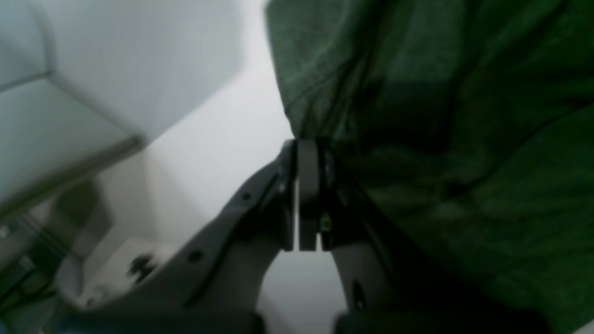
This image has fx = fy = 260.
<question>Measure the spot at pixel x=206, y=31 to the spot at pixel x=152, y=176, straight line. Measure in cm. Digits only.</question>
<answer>18.1</answer>
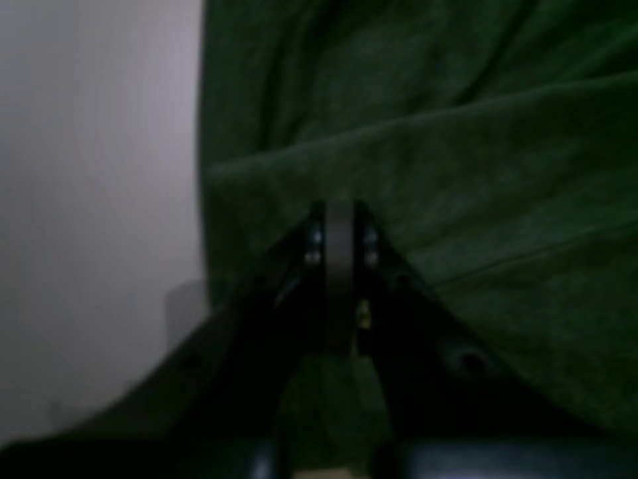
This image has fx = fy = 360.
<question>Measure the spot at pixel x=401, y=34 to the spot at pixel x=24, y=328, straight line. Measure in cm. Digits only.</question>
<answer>19.7</answer>
